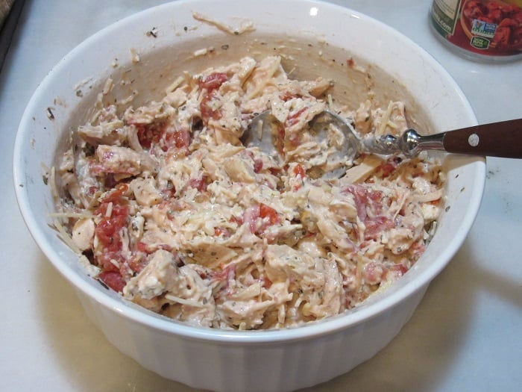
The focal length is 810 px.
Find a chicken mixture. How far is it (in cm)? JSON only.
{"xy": [243, 202], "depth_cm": 41.2}
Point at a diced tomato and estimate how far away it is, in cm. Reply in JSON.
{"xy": [111, 225], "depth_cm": 39.5}
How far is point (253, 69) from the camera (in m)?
0.48
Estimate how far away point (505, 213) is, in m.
0.47
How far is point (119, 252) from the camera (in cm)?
39.1
